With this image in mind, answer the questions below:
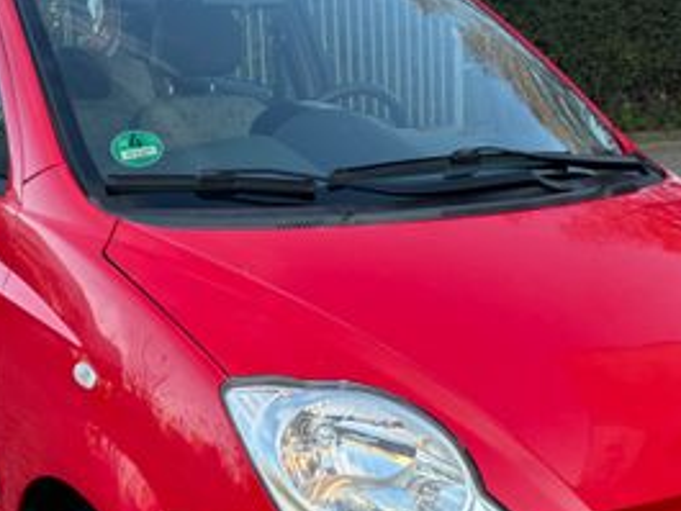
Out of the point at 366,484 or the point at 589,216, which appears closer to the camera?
the point at 366,484

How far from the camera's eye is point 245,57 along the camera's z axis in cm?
309

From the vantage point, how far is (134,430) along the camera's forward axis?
2.13 m

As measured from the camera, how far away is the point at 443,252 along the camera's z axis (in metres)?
2.44

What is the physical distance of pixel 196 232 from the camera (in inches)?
95.4

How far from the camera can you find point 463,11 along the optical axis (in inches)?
145

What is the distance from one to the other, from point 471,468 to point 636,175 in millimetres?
1312

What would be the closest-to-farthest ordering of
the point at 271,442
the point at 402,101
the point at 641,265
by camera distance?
the point at 271,442 → the point at 641,265 → the point at 402,101

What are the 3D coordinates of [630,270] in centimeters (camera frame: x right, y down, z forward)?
(56, 3, 248)

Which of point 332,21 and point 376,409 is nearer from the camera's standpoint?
point 376,409

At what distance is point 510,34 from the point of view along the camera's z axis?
368 centimetres

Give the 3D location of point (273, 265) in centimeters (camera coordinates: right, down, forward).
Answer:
(-12, 2, 230)

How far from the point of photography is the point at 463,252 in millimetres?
2446

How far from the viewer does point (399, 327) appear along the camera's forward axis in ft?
7.14

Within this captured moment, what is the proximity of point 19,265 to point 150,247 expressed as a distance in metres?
0.36

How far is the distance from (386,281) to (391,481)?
443 millimetres

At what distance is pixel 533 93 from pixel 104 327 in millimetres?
1558

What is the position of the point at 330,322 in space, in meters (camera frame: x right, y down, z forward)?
(-0.02, 0.11, 2.16)

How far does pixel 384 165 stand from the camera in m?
2.82

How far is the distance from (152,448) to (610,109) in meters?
13.1

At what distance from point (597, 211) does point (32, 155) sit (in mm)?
1206

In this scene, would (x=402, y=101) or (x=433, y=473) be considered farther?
(x=402, y=101)

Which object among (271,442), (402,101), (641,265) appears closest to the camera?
(271,442)
